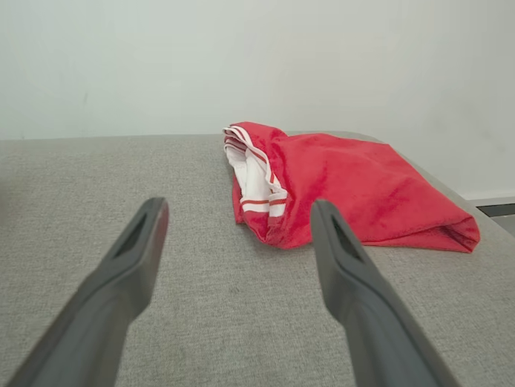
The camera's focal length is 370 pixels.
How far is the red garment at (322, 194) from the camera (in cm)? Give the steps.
True span ≈ 19.8 cm
Edges: (233, 180), (472, 218)
Span in the image = √((472 - 233)² + (218 - 180)²) = 242 px
Depth = focal length × true span / span in the image = 370 × 19.8 / 242 = 30.3 cm
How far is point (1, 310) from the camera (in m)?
0.214
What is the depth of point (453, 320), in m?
0.239
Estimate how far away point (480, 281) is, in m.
0.274
